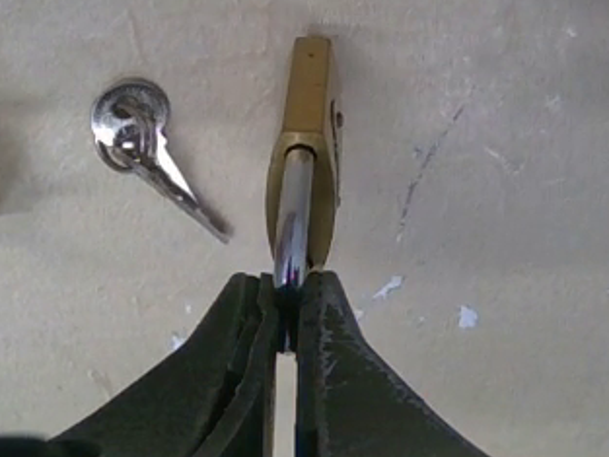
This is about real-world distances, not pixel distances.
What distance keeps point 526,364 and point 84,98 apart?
0.418 ft

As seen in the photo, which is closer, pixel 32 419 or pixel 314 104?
pixel 314 104

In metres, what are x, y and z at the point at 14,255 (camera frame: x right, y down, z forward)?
(-0.068, 0.006, 0.199)

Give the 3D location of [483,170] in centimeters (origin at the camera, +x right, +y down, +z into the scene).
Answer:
(4.0, -1.3, 18.4)

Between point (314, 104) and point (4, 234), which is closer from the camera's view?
point (314, 104)

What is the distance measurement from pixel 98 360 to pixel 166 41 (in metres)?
0.090

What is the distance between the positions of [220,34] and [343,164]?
39 mm

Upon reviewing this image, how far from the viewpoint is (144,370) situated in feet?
0.720

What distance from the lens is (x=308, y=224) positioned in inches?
5.41

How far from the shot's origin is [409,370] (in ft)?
0.715

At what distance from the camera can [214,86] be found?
0.173 meters

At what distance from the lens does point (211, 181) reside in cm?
18.7

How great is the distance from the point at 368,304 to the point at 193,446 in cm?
13.3

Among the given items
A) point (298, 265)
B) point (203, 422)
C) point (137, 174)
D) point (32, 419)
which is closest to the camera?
point (203, 422)

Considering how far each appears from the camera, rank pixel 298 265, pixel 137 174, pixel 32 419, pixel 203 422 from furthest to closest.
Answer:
pixel 32 419 > pixel 137 174 > pixel 298 265 > pixel 203 422

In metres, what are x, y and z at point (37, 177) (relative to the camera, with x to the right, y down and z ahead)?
(-0.059, -0.011, 0.186)

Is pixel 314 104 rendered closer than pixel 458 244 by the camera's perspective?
Yes

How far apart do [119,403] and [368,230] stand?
0.110 m

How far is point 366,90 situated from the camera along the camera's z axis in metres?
0.173

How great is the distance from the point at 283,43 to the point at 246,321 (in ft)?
0.237

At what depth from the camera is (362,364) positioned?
10.0cm

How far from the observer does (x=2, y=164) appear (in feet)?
0.606

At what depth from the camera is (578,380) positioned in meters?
0.220
